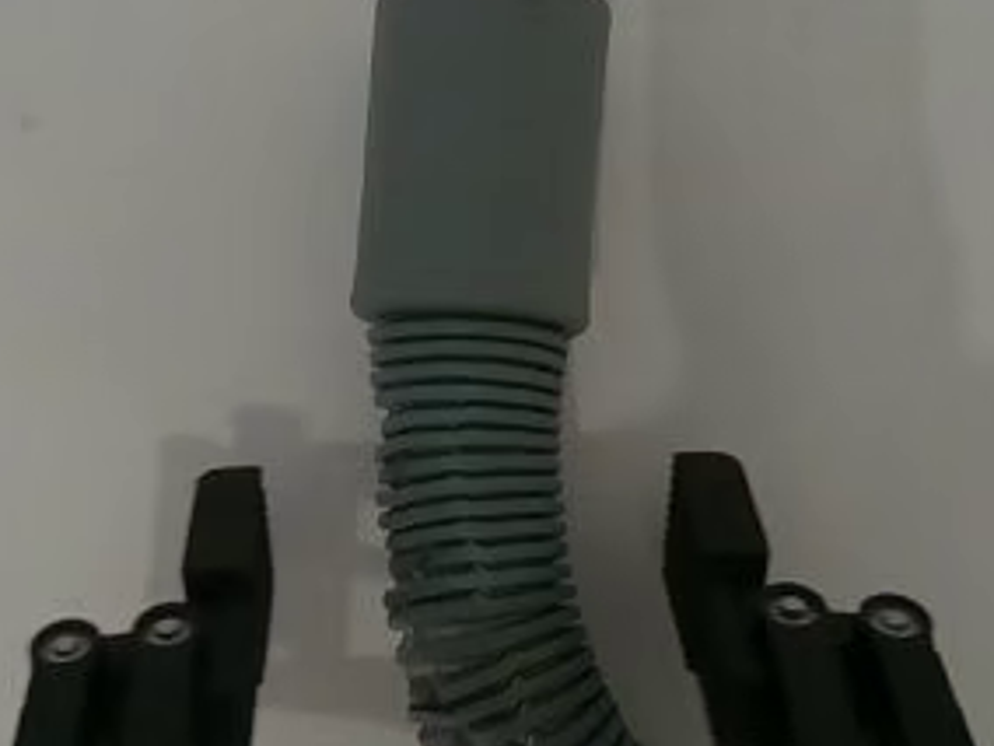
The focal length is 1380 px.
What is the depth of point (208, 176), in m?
0.167
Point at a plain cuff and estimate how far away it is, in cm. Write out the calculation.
Pixel: (484, 145)
Opposite edges: (365, 136), (598, 153)
Size in pixels = sqrt((598 - 365)^2 + (153 - 136)^2) = 234 px
Real size ≈ 2.5 cm
Distance = focal length * real size / size in pixels = 1380 * 2.5 / 234 = 14.7 cm
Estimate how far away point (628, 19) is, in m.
0.161
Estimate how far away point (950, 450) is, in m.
0.156
